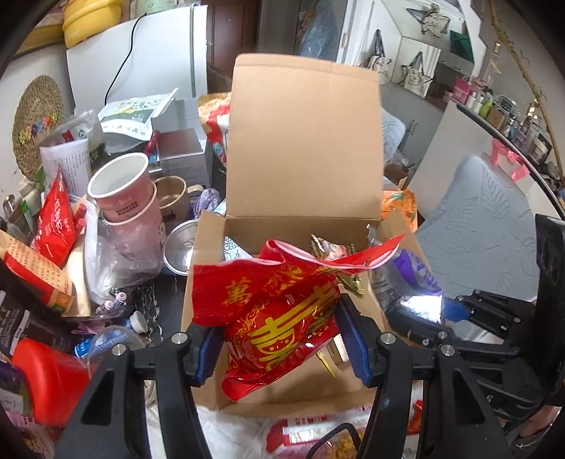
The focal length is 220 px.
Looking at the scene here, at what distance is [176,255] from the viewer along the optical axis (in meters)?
0.294

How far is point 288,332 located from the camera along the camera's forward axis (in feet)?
0.288

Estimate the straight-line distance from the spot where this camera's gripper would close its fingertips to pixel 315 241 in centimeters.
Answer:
19.3

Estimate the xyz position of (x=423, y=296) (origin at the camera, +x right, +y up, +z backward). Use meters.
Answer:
(0.100, -0.040, -0.126)

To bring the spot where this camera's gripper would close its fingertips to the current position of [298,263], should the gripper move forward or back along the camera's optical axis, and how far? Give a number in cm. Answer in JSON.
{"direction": "back", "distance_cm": 4.9}

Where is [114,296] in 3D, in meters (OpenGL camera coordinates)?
(-0.205, -0.070, -0.202)

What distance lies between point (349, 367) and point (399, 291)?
0.183 meters

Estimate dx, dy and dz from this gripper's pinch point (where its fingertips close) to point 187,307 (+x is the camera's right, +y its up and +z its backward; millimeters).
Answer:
(-85, -27, -47)

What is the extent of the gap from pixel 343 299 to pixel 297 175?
0.678ft

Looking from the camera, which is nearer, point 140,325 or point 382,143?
point 140,325

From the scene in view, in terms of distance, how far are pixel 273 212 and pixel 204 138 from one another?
0.199 metres

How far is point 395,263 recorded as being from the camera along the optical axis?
12.4cm

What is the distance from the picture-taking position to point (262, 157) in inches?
10.50

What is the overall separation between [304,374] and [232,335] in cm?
20.8

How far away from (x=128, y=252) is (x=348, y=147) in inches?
12.49

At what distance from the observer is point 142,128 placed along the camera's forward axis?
1.130ft

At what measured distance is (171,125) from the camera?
0.943 ft

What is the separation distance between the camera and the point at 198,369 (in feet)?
0.203

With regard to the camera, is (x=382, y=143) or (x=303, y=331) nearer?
(x=303, y=331)

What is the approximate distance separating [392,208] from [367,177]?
1.107 metres

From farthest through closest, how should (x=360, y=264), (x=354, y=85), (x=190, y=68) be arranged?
1. (x=190, y=68)
2. (x=354, y=85)
3. (x=360, y=264)

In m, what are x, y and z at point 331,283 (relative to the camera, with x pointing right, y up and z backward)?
(0.024, -0.022, -0.103)

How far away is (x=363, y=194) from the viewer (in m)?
0.294

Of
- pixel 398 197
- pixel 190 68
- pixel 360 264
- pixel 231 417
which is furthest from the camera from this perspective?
pixel 398 197

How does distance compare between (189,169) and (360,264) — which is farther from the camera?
(189,169)

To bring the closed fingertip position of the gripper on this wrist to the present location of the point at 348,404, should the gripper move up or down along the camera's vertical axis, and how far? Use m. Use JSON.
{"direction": "down", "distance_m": 0.134}

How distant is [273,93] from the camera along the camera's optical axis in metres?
0.249
